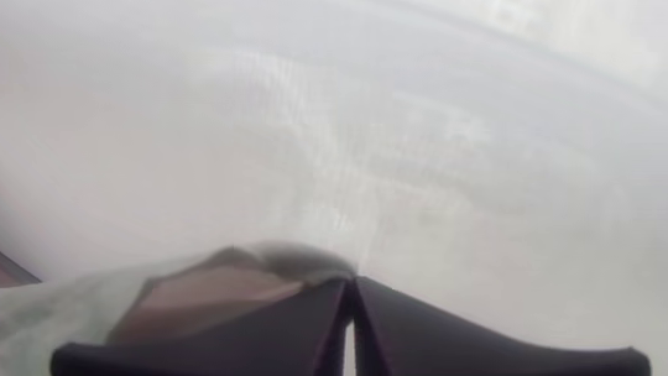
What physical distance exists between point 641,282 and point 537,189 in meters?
0.150

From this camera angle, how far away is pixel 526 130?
28.3 cm

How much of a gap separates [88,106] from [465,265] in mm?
382

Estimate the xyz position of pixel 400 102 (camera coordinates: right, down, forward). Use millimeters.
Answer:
(47, -62, 299)

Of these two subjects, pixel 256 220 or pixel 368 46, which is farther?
pixel 256 220

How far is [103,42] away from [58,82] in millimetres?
84

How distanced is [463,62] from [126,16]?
27.4 centimetres

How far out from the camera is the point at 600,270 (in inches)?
12.35

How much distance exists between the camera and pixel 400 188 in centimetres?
33.2

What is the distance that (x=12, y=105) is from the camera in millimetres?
390

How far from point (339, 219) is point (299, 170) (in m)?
0.053

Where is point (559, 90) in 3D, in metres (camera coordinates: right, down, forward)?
(0.160, -0.069, 0.266)

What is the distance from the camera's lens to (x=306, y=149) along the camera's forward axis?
0.335 m

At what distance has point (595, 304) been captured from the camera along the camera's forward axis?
1.082ft

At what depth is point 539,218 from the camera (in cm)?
31.1

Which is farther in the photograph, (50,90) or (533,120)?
(50,90)

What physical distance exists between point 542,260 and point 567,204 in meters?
0.057

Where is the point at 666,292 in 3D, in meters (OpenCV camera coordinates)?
(0.311, 0.102, 0.302)

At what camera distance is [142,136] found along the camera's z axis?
36.2 centimetres

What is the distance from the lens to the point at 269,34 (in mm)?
294
